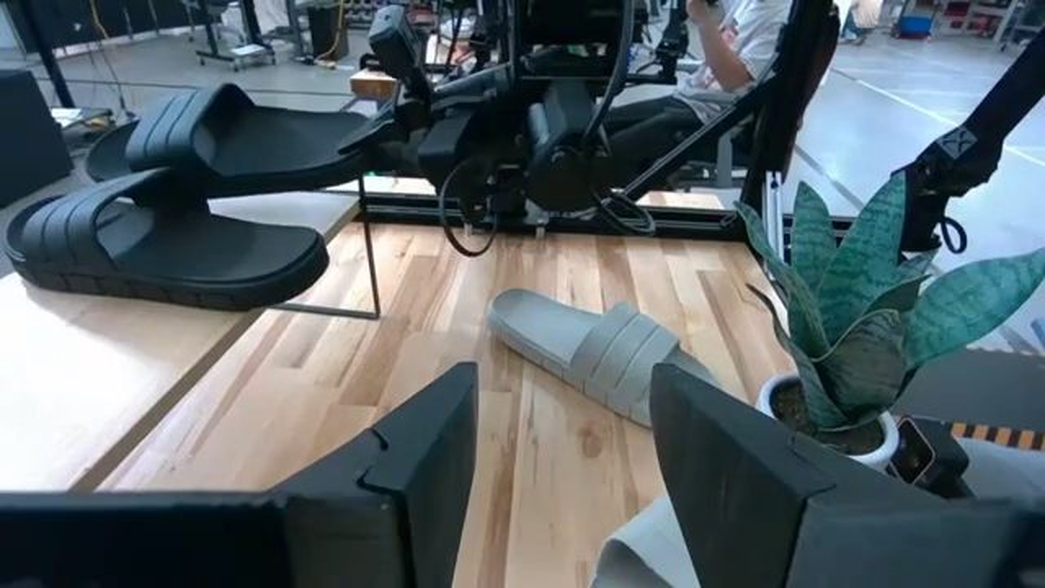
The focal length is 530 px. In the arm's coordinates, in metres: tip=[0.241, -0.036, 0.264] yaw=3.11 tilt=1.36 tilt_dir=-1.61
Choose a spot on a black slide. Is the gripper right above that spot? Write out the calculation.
Black slide: pixel (160, 252)
Going straight down, the gripper lands: below the picture
Offset right in the picture ~ -0.270 m
Offset up in the picture ~ 0.250 m
Picture right, in the arm's axes = (cos(yaw), sin(yaw)) = (cos(3.11), sin(3.11)) = (-1.000, 0.032)
Picture up, in the arm's axes = (-sin(yaw), cos(yaw)) = (-0.032, -1.000)
Move = offset right * picture right + offset up * picture up = -0.270 * (-1.000, 0.032) + 0.250 * (-0.032, -1.000) = (0.262, -0.259) m
New position = tip + move = (0.241, -0.036) + (0.262, -0.259) = (0.503, -0.295) m
Distance to move = sqrt(0.262**2 + (-0.259)**2) = 0.368 m
Lined up (within 0.02 m)? 0.368 >= 0.02, so no
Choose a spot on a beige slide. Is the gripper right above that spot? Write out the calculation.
Beige slide: pixel (600, 350)
Going straight down, the gripper lands: below the picture
Offset right in the picture ~ 0.061 m
Offset up in the picture ~ 0.310 m
Picture right, in the arm's axes = (cos(yaw), sin(yaw)) = (cos(3.11), sin(3.11)) = (-1.000, 0.032)
Picture up, in the arm's axes = (-sin(yaw), cos(yaw)) = (-0.032, -1.000)
Move = offset right * picture right + offset up * picture up = 0.061 * (-1.000, 0.032) + 0.310 * (-0.032, -1.000) = (-0.071, -0.308) m
New position = tip + move = (0.241, -0.036) + (-0.071, -0.308) = (0.170, -0.344) m
Distance to move = sqrt((-0.071)**2 + (-0.308)**2) = 0.316 m
Lined up (within 0.02 m)? 0.316 >= 0.02, so no
